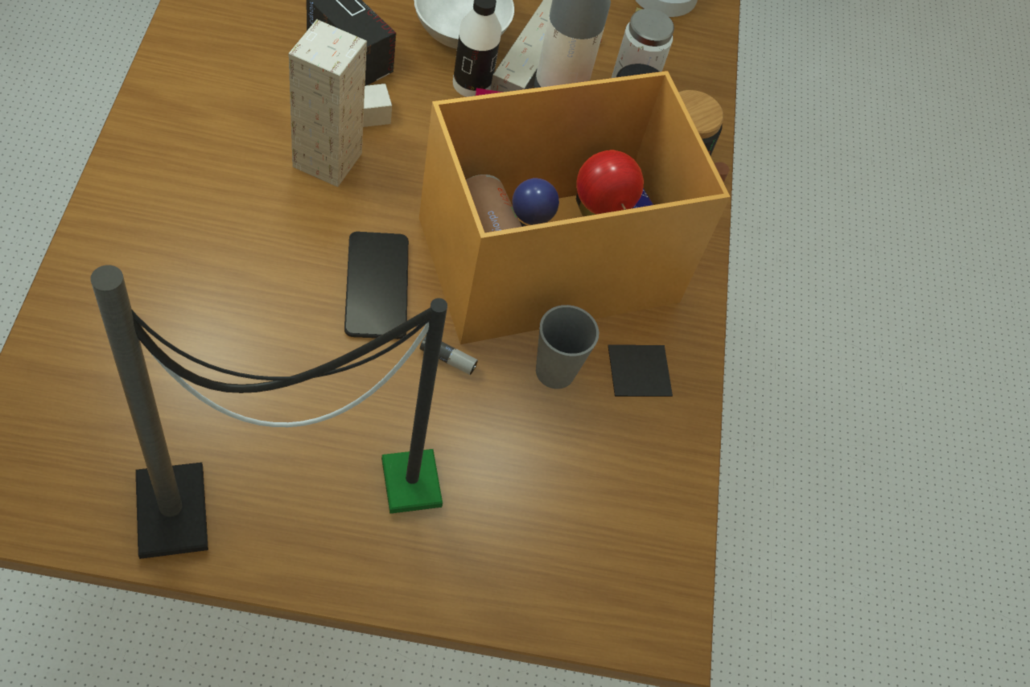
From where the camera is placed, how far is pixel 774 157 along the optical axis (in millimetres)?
2627

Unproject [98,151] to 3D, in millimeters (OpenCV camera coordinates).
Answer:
(-543, -250, 1490)

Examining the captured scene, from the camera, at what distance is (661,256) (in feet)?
4.520

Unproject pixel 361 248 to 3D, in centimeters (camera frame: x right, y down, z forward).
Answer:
(-19.6, -12.2, 145.8)

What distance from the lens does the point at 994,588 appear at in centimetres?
212.7

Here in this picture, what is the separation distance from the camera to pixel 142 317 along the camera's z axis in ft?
4.493

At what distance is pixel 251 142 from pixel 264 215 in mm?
124

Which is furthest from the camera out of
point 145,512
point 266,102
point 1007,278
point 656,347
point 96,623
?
point 1007,278

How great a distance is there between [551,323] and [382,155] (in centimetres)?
37.4

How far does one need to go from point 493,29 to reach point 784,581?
113.4 centimetres

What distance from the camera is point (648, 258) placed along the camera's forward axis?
4.506ft

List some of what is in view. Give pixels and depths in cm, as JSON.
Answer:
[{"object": "tile", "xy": [640, 371], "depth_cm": 142.7}, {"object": "battery", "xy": [455, 358], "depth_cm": 137.9}]

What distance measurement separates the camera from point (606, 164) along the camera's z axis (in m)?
1.322

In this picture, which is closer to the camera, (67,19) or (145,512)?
(145,512)

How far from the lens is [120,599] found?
6.194 feet

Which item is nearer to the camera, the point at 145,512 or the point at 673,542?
the point at 145,512

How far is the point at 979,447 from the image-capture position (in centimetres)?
228.7

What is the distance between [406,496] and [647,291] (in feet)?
1.336
